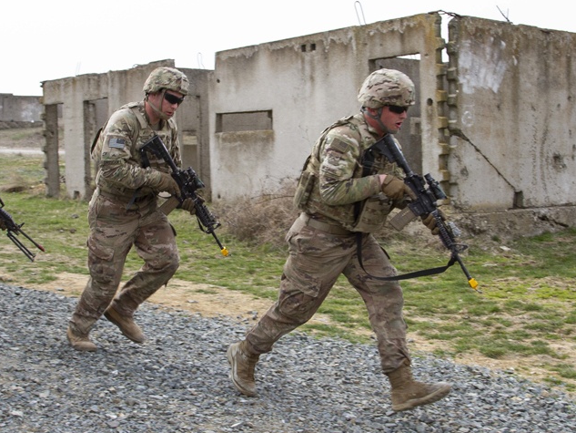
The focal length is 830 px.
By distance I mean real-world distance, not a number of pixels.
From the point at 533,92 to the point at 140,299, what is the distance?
26.8 ft

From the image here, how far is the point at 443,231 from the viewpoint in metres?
4.50

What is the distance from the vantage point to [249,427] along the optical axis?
4.17 metres

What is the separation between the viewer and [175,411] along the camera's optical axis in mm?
4336

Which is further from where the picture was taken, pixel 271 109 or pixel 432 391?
pixel 271 109

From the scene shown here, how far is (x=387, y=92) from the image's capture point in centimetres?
440

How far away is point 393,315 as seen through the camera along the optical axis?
4447mm

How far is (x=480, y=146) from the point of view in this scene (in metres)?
11.4

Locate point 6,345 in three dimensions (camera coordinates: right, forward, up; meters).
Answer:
(-1.87, 5.53, -0.85)

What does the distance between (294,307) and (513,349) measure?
7.74 ft

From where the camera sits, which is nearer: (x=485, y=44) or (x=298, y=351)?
(x=298, y=351)

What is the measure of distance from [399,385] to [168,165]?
2163 millimetres

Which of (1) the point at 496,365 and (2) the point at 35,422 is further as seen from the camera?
(1) the point at 496,365

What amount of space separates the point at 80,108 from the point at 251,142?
19.3 ft

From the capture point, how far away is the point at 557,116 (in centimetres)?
1238

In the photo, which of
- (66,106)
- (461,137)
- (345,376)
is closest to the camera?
(345,376)

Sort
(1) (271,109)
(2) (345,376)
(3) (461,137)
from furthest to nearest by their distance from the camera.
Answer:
1. (1) (271,109)
2. (3) (461,137)
3. (2) (345,376)

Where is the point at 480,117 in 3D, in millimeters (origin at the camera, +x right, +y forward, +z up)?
(2589, 11288, 1338)

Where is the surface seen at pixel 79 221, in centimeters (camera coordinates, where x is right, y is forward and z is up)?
(-372, 1482, -10)

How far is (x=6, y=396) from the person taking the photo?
14.4ft

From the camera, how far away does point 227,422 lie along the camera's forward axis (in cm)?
423

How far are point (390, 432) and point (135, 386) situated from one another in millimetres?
1492

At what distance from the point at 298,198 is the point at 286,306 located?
60 cm
